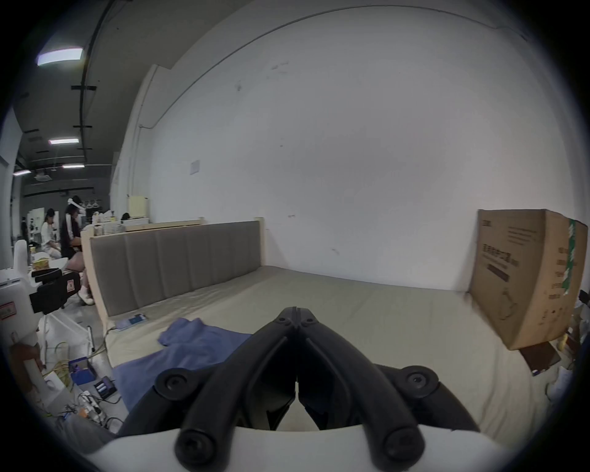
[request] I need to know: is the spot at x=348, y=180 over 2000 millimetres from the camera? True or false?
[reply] false
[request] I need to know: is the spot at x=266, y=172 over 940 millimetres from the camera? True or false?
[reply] true
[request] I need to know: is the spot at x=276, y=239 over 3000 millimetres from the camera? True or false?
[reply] false
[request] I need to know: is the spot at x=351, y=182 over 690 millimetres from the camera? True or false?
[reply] true
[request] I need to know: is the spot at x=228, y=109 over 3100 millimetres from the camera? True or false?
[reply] false
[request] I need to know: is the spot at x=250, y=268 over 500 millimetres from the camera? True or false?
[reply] true
